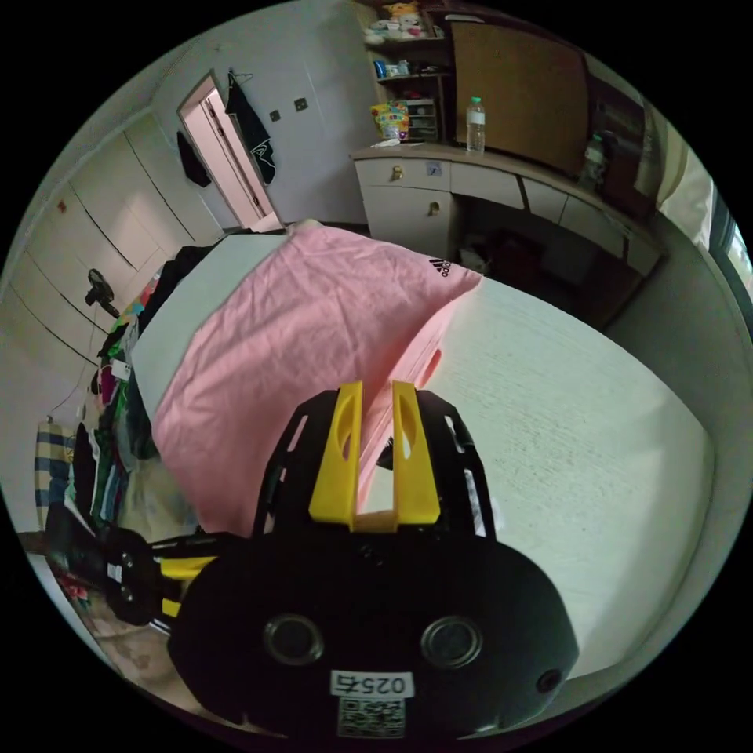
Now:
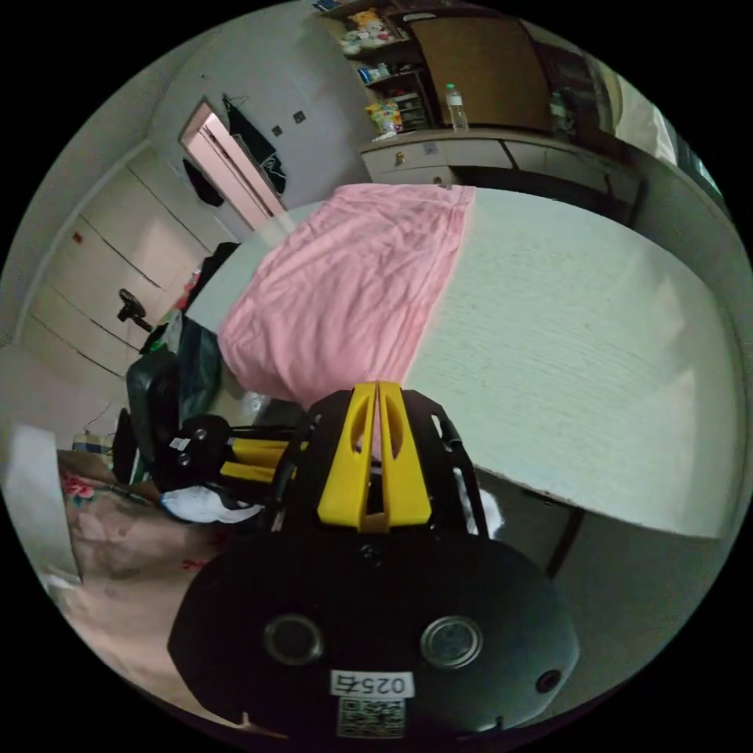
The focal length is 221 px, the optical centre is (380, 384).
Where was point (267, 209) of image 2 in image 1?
[253, 195]
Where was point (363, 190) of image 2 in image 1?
[328, 241]
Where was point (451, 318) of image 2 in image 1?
hidden
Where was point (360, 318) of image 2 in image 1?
hidden
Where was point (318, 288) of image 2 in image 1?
[240, 440]
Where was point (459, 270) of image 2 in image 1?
hidden
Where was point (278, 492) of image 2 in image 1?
on the gripper
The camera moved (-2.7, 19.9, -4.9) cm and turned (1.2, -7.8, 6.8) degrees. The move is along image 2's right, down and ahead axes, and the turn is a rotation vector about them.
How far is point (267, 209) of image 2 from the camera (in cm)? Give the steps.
Match in image 1: (253, 195)
Lens distortion: too large to triangulate
Estimated depth ≈ 181.0 cm
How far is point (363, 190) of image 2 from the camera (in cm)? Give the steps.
Match in image 1: (328, 241)
Lens distortion: too large to triangulate
Estimated depth ≈ 35.4 cm
